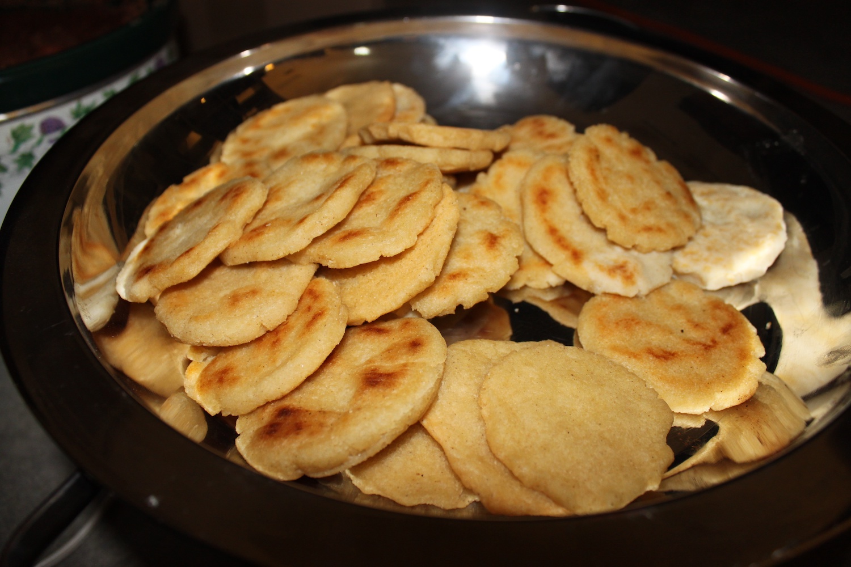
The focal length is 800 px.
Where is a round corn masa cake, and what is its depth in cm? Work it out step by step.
Location: (348, 402)
Edge pixels: (251, 465), (442, 337)
Apparent size = √((442 − 251)² + (465 − 337)²) = 230 px
Real size ≈ 8.5 cm
Distance from the camera = focal length × real size / apparent size = 800 × 8.5 / 230 = 29.6 cm
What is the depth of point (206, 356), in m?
0.340
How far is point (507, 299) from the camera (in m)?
0.387
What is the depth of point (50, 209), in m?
0.343
